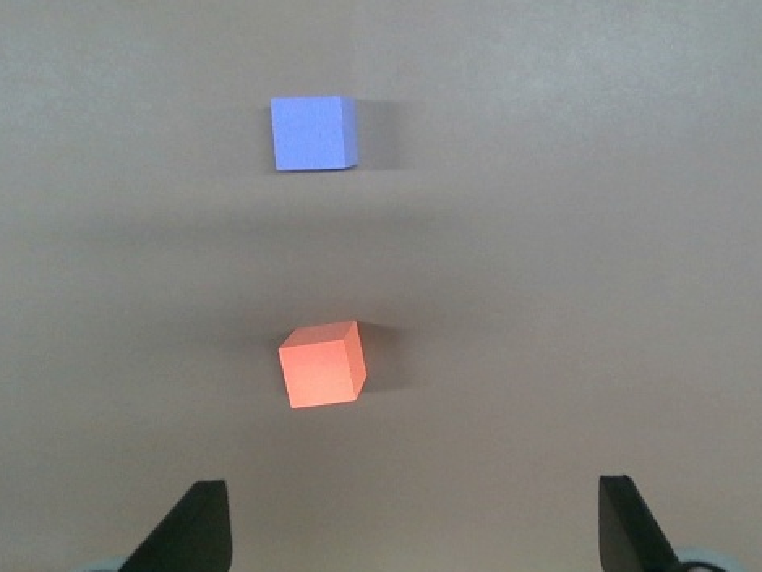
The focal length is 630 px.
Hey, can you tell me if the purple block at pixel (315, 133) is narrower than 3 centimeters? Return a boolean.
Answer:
false
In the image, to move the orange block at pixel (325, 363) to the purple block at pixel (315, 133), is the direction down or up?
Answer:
up
